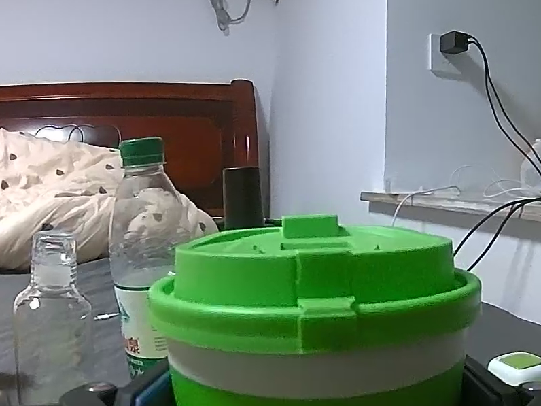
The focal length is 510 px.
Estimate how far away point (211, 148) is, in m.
1.994
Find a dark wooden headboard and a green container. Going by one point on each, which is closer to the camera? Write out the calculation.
Dark wooden headboard: at (205, 124), depth ~ 199.2 cm
Green container: at (315, 336), depth ~ 8.5 cm
Comparison: 8.5 < 199.2
Closer: green container
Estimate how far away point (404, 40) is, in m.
1.060
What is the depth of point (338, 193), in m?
1.361
